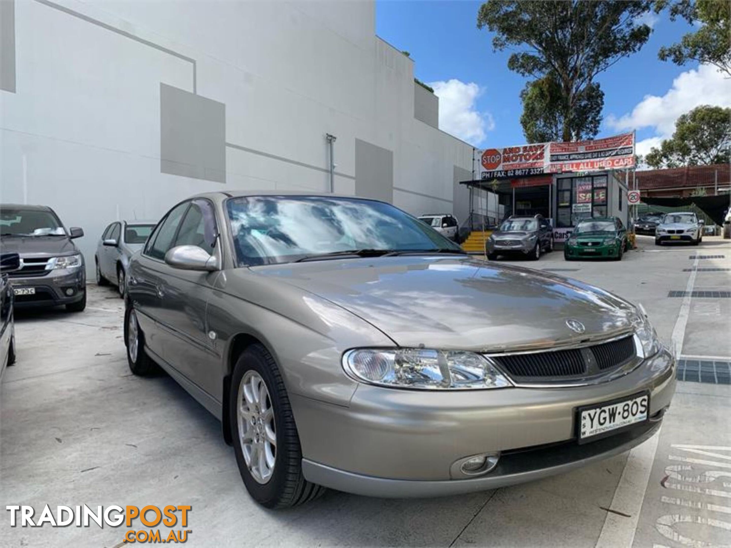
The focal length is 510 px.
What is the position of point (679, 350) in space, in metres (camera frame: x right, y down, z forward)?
(3.05, 0.75, 4.98)

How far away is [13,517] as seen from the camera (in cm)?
224

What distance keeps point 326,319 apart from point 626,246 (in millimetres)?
19630

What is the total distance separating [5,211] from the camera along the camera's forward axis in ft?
24.8

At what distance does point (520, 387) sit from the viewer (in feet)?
6.04

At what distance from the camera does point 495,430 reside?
1.78 m

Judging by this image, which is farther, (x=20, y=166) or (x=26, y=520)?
(x=20, y=166)

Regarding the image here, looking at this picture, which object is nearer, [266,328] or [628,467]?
[266,328]

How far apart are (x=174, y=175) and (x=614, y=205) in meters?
18.8

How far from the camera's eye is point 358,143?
73.6 ft

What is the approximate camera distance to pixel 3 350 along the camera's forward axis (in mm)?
3645

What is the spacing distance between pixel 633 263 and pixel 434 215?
1199cm

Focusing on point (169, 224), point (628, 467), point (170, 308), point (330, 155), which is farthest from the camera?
point (330, 155)

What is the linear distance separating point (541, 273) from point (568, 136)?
1209 inches

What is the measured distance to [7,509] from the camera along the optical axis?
231 centimetres

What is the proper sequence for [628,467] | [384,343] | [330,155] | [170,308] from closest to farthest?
[384,343], [628,467], [170,308], [330,155]

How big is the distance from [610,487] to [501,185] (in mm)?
25309

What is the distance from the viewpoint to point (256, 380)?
2285mm

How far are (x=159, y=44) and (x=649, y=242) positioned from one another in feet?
76.0

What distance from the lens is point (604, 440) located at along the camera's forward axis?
2.06 m

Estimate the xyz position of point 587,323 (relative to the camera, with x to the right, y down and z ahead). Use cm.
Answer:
(95, 21, 219)

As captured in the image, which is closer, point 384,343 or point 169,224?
point 384,343

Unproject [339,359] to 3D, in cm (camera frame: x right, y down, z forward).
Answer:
(-10, 31, 187)
